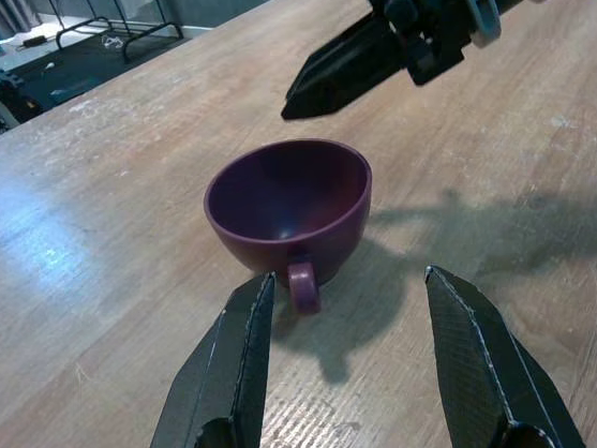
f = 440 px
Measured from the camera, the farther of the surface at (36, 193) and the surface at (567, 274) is the surface at (36, 193).
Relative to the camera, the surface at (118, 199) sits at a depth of 0.379 metres.
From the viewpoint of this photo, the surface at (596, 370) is 0.197 metres away.
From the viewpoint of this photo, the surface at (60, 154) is 0.468 metres away.
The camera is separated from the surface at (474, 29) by 0.204 metres.
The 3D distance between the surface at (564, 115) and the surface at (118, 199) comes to 0.384 metres.
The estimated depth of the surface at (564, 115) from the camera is 0.358 metres.
